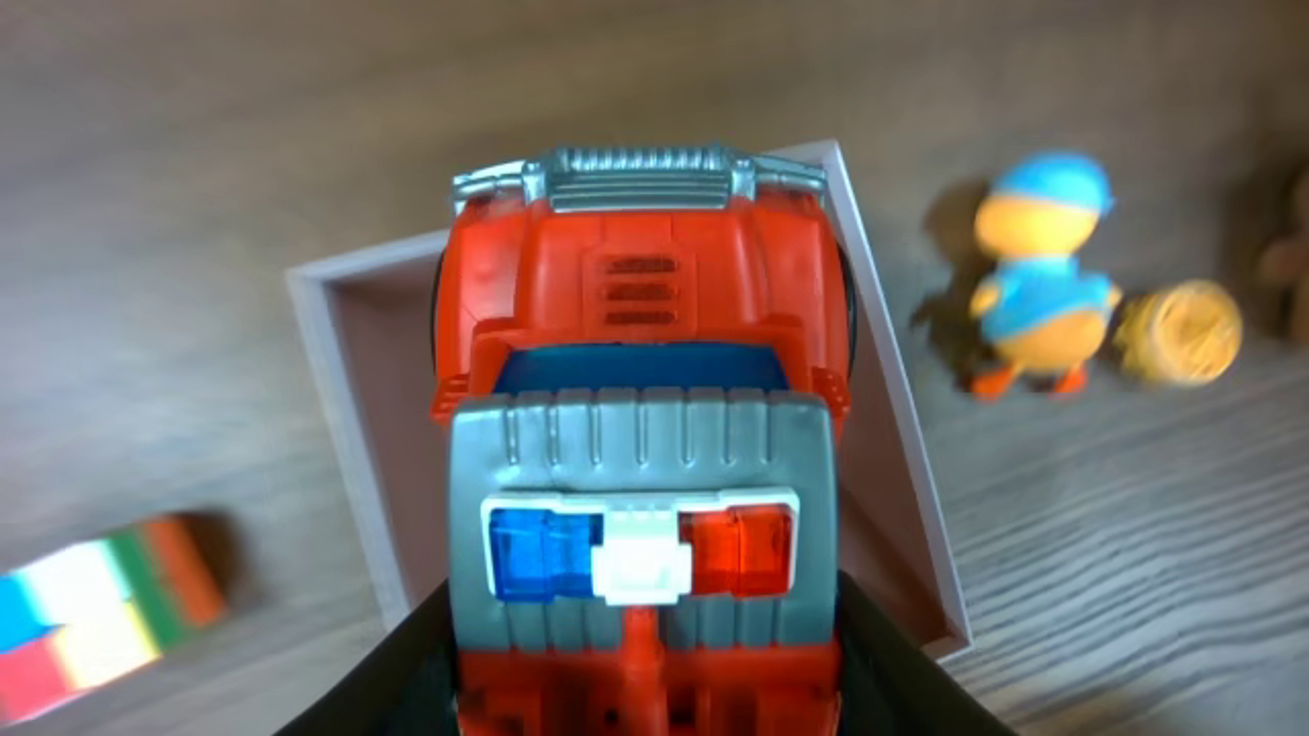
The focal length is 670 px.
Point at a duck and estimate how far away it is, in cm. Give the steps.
Pixel: (1044, 305)
Opposite edges: (1046, 154), (1046, 375)
Span in pixels = 375 − 154 = 221 px
Physical span ≈ 10.5 cm
Depth = focal length × physical span / span in pixels = 670 × 10.5 / 221 = 31.8 cm
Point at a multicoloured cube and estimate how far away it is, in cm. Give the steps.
Pixel: (111, 600)
Opposite edges: (59, 551), (118, 675)
Span in pixels = √((118 − 59)² + (675 − 551)²) = 137 px
Physical span ≈ 5.0 cm
Depth = focal length × physical span / span in pixels = 670 × 5.0 / 137 = 24.5 cm
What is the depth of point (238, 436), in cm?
29.4
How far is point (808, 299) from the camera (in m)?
0.09
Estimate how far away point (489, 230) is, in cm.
8.7
